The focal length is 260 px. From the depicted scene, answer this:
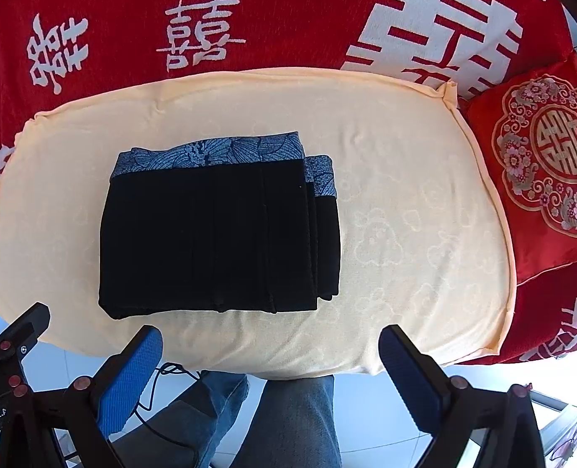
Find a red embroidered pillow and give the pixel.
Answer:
(548, 153)

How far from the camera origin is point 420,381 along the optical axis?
0.235 feet

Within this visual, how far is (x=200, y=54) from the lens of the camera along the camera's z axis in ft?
1.161

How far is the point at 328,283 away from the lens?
274 mm

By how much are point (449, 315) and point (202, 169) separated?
1.339 ft

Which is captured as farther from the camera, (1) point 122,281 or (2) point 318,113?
(2) point 318,113

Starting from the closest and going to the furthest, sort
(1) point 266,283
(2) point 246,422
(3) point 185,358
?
(1) point 266,283 → (3) point 185,358 → (2) point 246,422

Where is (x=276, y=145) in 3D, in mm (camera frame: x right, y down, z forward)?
(-12, -100, 276)

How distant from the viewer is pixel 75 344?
30.9cm

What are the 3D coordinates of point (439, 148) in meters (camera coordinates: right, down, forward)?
(0.281, -0.163, 0.398)

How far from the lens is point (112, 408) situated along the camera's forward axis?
57 millimetres

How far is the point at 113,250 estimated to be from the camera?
0.264m

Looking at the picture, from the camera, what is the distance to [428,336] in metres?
0.328

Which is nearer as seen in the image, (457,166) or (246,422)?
(457,166)

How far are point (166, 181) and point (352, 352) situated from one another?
332 mm

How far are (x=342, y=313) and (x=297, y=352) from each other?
3.24 inches

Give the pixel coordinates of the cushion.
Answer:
[422,228]

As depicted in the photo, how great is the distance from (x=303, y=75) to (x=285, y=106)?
0.085 m

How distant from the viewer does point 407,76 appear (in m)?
0.413
